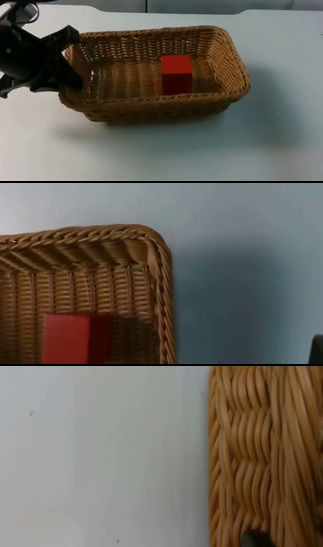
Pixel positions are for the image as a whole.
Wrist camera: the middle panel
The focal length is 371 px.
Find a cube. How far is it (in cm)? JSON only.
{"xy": [78, 339], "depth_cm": 36.1}
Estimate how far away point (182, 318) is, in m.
0.44
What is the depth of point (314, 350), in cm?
11.7
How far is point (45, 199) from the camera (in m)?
0.49
